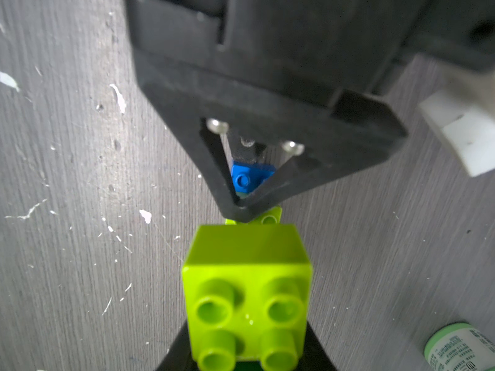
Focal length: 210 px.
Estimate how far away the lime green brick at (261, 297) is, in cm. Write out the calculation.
Real span ≈ 3.5 cm
Edge pixels: (185, 297), (308, 297)
Apparent span = 308 - 185 = 123 px
Depth = focal length * real span / apparent span = 210 * 3.5 / 123 = 6.0 cm
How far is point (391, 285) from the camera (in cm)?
19.8
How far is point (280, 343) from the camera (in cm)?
5.7
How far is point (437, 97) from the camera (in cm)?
8.5
